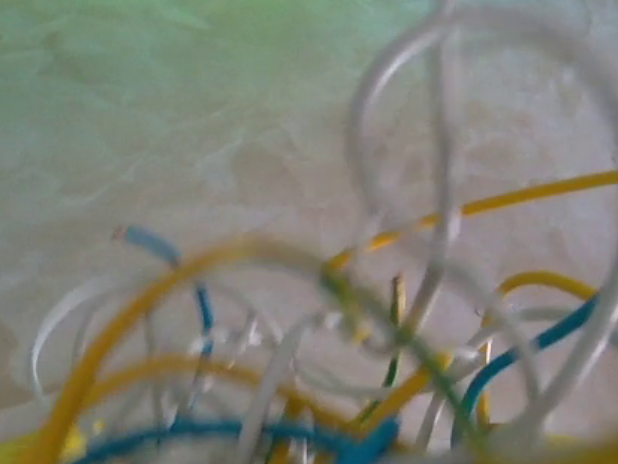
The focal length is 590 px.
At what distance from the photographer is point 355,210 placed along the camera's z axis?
0.20 meters

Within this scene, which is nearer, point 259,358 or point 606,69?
point 259,358

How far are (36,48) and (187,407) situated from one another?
120 millimetres

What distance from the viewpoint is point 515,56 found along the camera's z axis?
279mm

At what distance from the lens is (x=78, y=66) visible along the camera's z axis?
0.18 metres

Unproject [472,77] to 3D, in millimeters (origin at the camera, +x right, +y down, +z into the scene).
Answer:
(71, -67, 258)

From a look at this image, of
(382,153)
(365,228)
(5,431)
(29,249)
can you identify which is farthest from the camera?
(382,153)

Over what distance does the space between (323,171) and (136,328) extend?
0.08m

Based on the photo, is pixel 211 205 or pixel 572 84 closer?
pixel 211 205

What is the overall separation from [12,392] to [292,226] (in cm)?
9.1

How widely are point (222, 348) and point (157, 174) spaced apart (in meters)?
0.06

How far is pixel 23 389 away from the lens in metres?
0.14

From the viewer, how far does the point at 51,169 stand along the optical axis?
0.16m

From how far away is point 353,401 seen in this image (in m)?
0.16

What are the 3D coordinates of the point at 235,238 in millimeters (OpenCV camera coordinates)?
(-22, 2, 175)

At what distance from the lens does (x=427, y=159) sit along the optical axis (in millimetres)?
223

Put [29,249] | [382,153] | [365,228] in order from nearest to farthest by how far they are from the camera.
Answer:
1. [29,249]
2. [365,228]
3. [382,153]

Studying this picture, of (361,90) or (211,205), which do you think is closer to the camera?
(211,205)

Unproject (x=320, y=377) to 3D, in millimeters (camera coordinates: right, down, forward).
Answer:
(3, 40, 163)

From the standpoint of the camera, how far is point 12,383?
0.441 ft

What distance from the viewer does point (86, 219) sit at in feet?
0.53

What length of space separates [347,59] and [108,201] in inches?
4.53

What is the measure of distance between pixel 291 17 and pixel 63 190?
4.66 inches
